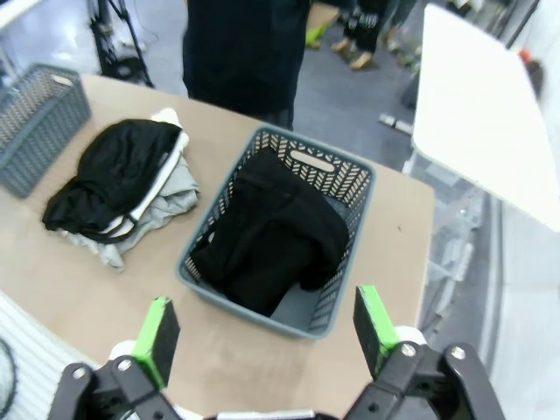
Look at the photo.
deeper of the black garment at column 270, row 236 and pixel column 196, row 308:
Pixel column 196, row 308.
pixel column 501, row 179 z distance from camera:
0.750 m.
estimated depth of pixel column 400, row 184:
0.675 m.
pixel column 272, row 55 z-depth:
0.693 m.
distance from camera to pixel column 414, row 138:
0.758 m.
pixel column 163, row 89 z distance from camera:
1.938 m.
